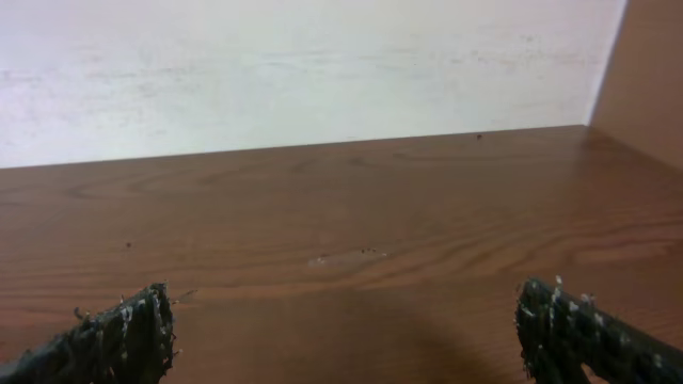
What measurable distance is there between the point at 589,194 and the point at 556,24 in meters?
0.31

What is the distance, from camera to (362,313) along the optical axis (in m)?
0.29

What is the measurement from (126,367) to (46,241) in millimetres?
440

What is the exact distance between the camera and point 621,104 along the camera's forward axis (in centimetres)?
55.9

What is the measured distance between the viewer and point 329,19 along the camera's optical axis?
1.690ft

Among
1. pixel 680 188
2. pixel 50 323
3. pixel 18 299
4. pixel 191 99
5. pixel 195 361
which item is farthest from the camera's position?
pixel 191 99

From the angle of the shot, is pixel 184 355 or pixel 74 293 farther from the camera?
pixel 74 293

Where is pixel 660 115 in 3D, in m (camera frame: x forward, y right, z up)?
(0.493, 0.462, 0.107)

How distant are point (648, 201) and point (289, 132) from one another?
49.5 cm

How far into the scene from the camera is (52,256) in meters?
0.38

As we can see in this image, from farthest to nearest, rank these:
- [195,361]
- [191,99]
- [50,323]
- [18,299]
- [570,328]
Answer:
[191,99], [18,299], [50,323], [195,361], [570,328]

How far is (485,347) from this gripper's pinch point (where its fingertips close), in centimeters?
20.5

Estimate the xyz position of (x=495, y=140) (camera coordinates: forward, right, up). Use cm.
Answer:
(58.0, 26.4, 8.4)

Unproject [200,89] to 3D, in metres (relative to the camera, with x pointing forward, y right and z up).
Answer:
(0.544, -0.218, 0.160)

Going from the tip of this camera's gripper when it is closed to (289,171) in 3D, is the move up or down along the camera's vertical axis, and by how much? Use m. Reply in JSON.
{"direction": "up", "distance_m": 0.064}

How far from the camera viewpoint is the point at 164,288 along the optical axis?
32.3cm

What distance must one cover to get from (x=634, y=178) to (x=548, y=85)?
0.23 metres

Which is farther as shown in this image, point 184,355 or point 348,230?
point 348,230

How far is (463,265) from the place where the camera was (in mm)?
325

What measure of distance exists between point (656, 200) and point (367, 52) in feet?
1.38

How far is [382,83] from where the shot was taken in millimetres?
568

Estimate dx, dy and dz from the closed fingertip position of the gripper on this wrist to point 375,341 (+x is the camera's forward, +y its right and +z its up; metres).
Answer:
(0.168, 0.028, -0.081)

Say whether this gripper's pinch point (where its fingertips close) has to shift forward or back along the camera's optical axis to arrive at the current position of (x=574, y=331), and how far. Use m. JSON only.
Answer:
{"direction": "back", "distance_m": 0.023}

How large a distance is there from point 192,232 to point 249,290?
0.13 metres

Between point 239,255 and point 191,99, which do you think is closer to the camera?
point 239,255

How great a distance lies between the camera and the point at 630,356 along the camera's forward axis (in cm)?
6.0

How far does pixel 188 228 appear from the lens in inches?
16.03
